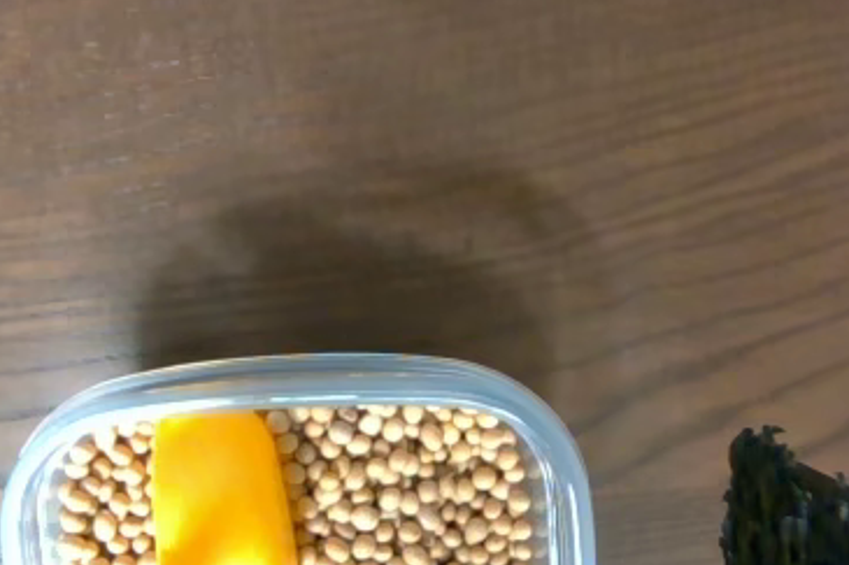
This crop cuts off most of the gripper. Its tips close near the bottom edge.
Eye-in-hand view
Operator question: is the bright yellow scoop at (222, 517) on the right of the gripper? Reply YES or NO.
NO
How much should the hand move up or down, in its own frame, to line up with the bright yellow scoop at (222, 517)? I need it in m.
0.069m down
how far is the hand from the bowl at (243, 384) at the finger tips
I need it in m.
0.108m
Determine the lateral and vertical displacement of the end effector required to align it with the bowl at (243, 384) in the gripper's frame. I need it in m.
0.021m left / 0.041m down
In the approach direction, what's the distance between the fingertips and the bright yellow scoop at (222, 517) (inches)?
3.1in
